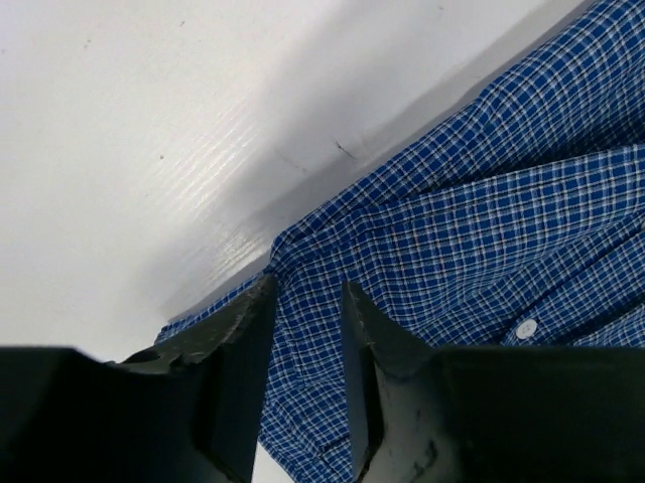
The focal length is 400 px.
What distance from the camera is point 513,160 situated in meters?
0.19

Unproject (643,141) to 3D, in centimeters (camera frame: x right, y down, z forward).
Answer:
(16.2, -5.2, 19.8)

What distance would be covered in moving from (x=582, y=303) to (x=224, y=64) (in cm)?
22.4

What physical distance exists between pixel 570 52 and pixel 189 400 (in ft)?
0.65

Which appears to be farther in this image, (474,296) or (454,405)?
(474,296)

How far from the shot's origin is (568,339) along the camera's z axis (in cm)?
21.9

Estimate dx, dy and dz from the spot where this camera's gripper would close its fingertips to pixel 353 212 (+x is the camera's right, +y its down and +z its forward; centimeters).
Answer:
(2.0, -3.2, 3.5)

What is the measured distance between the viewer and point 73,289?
0.711 ft

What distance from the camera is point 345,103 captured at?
197mm

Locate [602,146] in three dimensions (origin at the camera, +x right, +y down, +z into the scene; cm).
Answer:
(14.0, -5.0, 19.7)

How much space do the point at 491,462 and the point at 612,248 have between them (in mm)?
226

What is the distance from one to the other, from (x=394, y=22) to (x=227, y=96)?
8.9 centimetres

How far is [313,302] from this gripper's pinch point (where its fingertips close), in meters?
0.05

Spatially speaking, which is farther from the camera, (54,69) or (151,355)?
(54,69)

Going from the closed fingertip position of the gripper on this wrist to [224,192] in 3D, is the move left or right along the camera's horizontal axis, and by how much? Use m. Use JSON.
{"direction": "left", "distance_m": 0.045}

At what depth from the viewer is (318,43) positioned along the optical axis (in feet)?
0.63

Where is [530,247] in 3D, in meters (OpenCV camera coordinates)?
(0.097, 0.001, 0.184)

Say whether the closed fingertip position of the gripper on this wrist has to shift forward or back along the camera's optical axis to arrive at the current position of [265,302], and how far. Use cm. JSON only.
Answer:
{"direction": "back", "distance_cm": 2.5}

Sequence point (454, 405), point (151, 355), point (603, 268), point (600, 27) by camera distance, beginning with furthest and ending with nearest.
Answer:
point (603, 268)
point (600, 27)
point (151, 355)
point (454, 405)

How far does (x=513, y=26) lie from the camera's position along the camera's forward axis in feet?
0.62

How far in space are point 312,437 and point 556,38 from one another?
0.24 m

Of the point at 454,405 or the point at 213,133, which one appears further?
the point at 213,133

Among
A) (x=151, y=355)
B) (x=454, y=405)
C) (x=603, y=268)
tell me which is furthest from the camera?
(x=603, y=268)

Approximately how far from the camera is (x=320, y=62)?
19.3 centimetres

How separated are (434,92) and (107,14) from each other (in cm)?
16.3

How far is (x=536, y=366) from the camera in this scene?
3.3 cm

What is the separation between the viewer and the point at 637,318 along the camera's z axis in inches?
8.21
